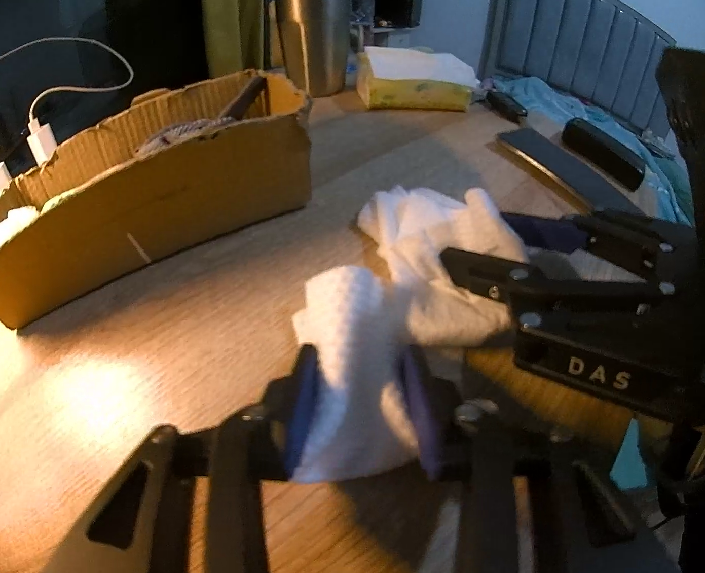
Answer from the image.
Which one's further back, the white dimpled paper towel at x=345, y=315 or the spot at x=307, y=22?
the spot at x=307, y=22
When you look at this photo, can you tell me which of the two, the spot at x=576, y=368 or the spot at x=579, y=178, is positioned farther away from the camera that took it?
the spot at x=579, y=178
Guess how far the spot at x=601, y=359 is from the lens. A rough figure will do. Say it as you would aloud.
six centimetres
